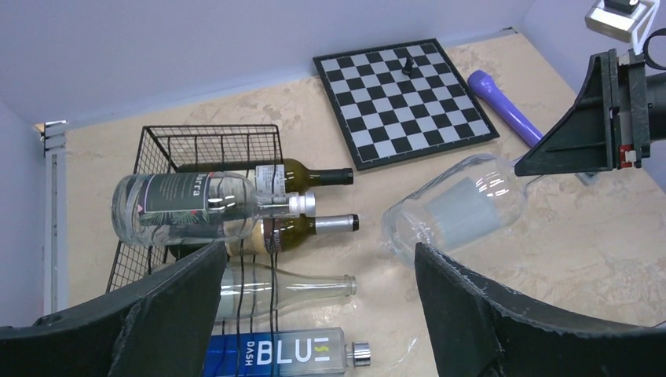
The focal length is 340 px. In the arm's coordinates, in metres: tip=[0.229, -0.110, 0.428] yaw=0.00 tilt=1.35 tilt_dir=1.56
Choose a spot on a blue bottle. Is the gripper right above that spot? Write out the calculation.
Blue bottle: at (311, 353)
Where the gripper would land: (314, 336)
Gap right in the picture ≈ -0.003 m
Gap up in the picture ≈ -0.021 m
Picture right, in the arm's axes = (cos(yaw), sin(yaw)) = (cos(0.00), sin(0.00)) = (1.000, 0.000)
Picture up, in the arm's axes = (-sin(yaw), cos(yaw)) = (0.000, 1.000)
Move = gap right × picture right + gap up × picture up = -0.003 × (1.000, 0.000) + (-0.021) × (0.000, 1.000) = (-0.003, -0.021) m
Goal = tip + move = (0.229, -0.110) + (-0.003, -0.021) = (0.226, -0.131) m
Distance to move = √((-0.003)² + (-0.021)²) = 0.021 m
Lined up (within 0.02 m)? 0.021 ≥ 0.02, so no
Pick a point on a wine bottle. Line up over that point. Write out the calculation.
Wine bottle: at (278, 178)
Where the gripper would land: (314, 336)
Gap right in the picture ≈ -0.065 m
Gap up in the picture ≈ 0.234 m
Picture right, in the arm's axes = (cos(yaw), sin(yaw)) = (cos(0.00), sin(0.00)) = (1.000, 0.000)
Picture up, in the arm's axes = (-sin(yaw), cos(yaw)) = (0.000, 1.000)
Move = gap right × picture right + gap up × picture up = -0.065 × (1.000, 0.000) + 0.234 × (0.000, 1.000) = (-0.065, 0.234) m
Goal = tip + move = (0.229, -0.110) + (-0.065, 0.234) = (0.164, 0.124) m
Distance to move = √((-0.065)² + 0.234²) = 0.243 m
Lined up to begin with (within 0.02 m)? 0.243 ≥ 0.02, so no
